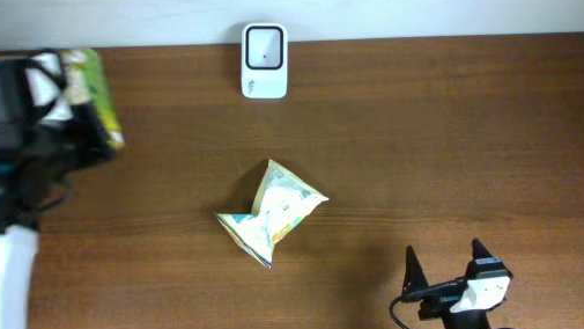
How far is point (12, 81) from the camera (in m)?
0.46
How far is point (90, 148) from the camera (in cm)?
58.0
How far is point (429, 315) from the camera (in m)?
0.73
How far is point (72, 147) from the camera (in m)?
0.55
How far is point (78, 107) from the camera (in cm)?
56.5
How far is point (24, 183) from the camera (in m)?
0.43
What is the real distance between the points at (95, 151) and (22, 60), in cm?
13.6
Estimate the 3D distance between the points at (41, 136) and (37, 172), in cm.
7.8
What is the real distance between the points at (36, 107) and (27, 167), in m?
0.08
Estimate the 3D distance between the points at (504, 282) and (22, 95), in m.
0.64
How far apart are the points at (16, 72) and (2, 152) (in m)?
0.07
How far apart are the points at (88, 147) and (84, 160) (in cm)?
1.6
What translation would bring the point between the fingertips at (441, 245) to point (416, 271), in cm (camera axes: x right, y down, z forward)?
-5.0, 3.2, -4.9
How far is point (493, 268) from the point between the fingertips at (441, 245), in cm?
7.7
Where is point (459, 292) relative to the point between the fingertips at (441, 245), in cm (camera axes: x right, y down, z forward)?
0.1, 5.7, -7.0
